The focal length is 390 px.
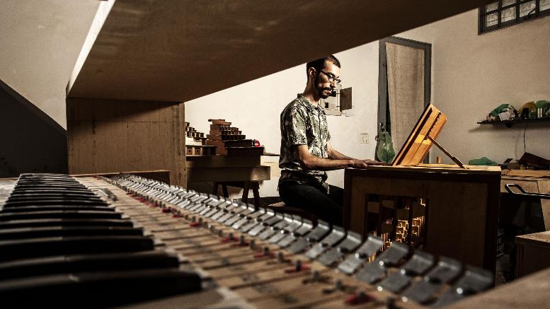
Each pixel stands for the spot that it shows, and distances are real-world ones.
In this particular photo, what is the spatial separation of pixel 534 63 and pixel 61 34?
676cm

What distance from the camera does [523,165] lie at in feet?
19.0

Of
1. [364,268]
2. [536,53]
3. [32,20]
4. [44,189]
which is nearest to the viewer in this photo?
[364,268]

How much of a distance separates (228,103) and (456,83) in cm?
459

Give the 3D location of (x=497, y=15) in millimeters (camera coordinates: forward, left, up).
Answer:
(6825, -3858, 2408)

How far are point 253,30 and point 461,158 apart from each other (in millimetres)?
7357

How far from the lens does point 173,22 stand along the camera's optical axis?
3.51ft

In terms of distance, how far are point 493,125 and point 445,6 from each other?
22.3 ft

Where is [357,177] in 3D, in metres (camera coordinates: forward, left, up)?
(2.51, -0.54, -0.15)

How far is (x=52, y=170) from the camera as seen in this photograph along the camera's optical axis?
4.86 meters

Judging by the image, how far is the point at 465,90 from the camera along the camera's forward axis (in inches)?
292

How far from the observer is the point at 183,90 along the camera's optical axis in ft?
7.83

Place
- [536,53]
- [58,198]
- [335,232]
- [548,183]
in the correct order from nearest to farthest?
[335,232]
[58,198]
[548,183]
[536,53]

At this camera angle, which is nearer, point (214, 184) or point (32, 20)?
point (32, 20)

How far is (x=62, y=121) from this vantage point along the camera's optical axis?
3.75 m

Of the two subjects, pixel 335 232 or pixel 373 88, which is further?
pixel 373 88

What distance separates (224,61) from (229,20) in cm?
54

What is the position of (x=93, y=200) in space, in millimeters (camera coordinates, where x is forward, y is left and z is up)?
(1180, 560, -142)

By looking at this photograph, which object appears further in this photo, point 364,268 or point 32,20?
point 32,20

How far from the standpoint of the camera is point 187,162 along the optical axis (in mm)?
3809

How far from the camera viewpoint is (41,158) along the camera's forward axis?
475 cm

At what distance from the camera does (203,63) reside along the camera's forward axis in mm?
1631

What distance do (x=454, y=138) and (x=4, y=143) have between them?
7.37m
